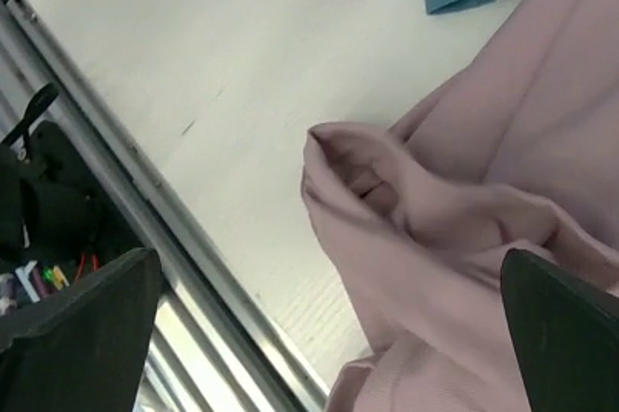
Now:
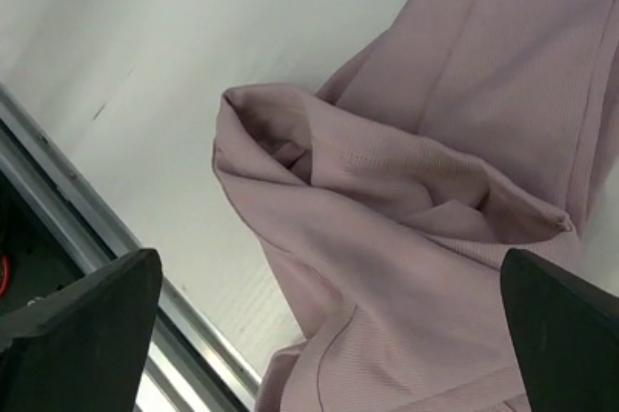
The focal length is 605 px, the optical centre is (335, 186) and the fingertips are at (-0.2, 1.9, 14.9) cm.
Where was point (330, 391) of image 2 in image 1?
[399, 404]
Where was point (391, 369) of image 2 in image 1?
[457, 390]
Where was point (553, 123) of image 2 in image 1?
out of view
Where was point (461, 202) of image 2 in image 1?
[530, 240]
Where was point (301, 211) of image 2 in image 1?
[372, 242]
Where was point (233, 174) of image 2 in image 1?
[316, 199]
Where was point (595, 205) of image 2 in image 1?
out of view
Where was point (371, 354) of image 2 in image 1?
[439, 374]
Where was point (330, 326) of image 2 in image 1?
[401, 345]
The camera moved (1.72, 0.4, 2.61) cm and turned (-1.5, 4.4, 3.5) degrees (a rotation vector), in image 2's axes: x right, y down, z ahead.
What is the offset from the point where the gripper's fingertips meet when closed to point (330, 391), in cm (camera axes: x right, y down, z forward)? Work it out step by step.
Match in image 1: (399, 404)
Lens distortion: small
With the camera's turn undone = (399, 404) rotated by (1.5, -4.4, -3.5) degrees = (364, 382)
Parallax in x = 364 − 330 = 34 px
Pixels from centre = 364 − 335 = 29 px
Depth = (focal length × move right − pixels from centre × move ahead) ÷ parallax = (605 × 1.72 − 29 × 2.61) ÷ 34 = (1040.6 − 75.69) ÷ 34 = 964.91 ÷ 34 = 28.4 cm
Right of the camera = (x − centre x) × depth ÷ focal length = (330 − 335) × 28.4 ÷ 605 = -0.2 cm
Down from the camera = (y − centre y) × depth ÷ focal length = (391 − 186) × 28.4 ÷ 605 = 9.6 cm
Offset = (right, down, depth) − fingertips = (-0.2, 9.6, 28.4) − (-0.2, 1.9, 14.9) = (0.0, 7.7, 13.5) cm
Between the fingers? no
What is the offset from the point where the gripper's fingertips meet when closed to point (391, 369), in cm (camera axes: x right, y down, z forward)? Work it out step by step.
Match in image 1: (457, 390)
Lens distortion: small
With the camera's turn undone = (457, 390) rotated by (1.5, -4.4, -3.5) degrees = (420, 364)
Parallax in x = 420 − 391 = 29 px
Pixels from centre = 420 − 335 = 85 px
Depth = (focal length × move right − pixels from centre × move ahead) ÷ parallax = (605 × 1.72 − 85 × 2.61) ÷ 29 = (1040.6 − 221.85) ÷ 29 = 818.75 ÷ 29 = 28.2 cm
Right of the camera = (x − centre x) × depth ÷ focal length = (391 − 335) × 28.2 ÷ 605 = 2.6 cm
Down from the camera = (y − centre y) × depth ÷ focal length = (369 − 186) × 28.2 ÷ 605 = 8.5 cm
Offset = (right, down, depth) − fingertips = (2.6, 8.5, 28.2) − (-0.2, 1.9, 14.9) = (2.8, 6.6, 13.3) cm
Between the fingers? no
